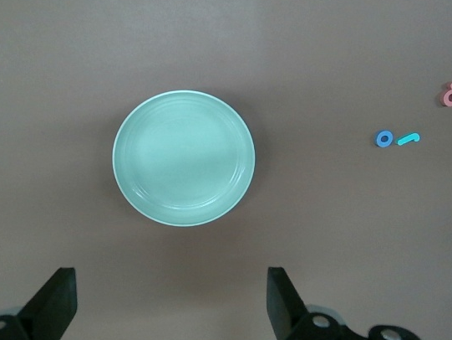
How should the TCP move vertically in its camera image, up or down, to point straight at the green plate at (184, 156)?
up
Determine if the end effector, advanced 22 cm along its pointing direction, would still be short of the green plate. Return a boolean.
true
